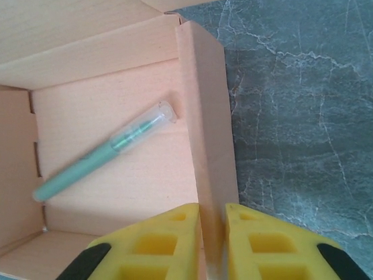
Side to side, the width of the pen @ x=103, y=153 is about 1.1 cm.
